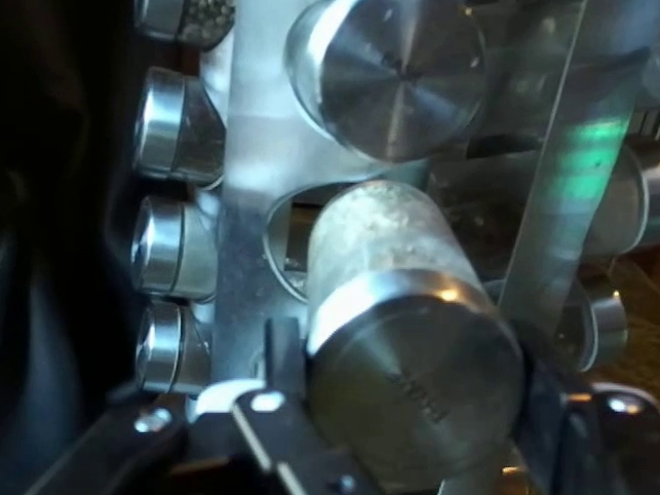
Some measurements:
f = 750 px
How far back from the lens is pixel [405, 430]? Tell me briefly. Maybe 15.5cm.
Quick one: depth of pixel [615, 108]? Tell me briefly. Depth: 25.8cm.
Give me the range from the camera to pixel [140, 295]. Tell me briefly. 41.4cm.
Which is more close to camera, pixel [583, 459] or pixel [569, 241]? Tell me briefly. Pixel [583, 459] is closer to the camera.
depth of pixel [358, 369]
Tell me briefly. Maybe 15.1cm.
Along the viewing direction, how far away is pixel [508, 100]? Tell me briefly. Roughly 27.9cm.
